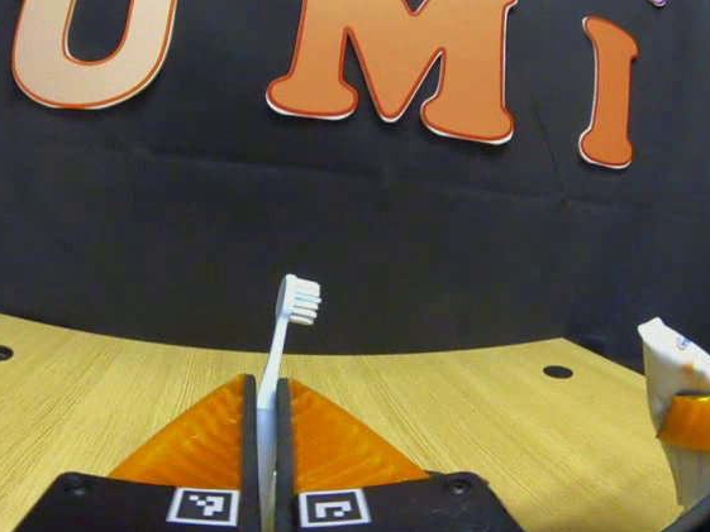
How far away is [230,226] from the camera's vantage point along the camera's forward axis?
559mm

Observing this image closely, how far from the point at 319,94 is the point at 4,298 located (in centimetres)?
66.0

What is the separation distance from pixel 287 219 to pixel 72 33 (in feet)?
1.552

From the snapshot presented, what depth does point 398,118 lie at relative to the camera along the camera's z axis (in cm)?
55.7

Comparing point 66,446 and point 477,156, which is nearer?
point 66,446

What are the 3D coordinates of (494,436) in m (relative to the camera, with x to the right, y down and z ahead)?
(0.187, 0.251, 0.457)

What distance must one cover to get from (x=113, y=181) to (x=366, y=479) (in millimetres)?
569

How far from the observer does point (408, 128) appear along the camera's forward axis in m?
0.573

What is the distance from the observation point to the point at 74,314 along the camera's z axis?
0.548 metres

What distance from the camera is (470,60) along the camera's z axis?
554 mm

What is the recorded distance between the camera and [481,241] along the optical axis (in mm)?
674

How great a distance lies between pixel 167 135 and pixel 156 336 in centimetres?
36.5

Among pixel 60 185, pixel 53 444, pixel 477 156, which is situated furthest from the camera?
pixel 477 156

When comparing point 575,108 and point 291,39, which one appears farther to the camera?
point 575,108

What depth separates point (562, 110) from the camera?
62.6 centimetres

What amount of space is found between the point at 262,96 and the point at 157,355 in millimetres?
473

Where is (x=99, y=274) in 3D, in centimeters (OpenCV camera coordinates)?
(-38.9, 3.0, 53.6)

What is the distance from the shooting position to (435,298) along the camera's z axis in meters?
0.688

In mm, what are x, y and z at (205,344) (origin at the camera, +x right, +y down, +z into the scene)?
(-235, 152, 618)

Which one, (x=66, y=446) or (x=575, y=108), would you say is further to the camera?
(x=575, y=108)

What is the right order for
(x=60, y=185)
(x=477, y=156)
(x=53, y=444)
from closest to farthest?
(x=53, y=444), (x=60, y=185), (x=477, y=156)

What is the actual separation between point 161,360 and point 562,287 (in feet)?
2.447

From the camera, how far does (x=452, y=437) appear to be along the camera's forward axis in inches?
18.02
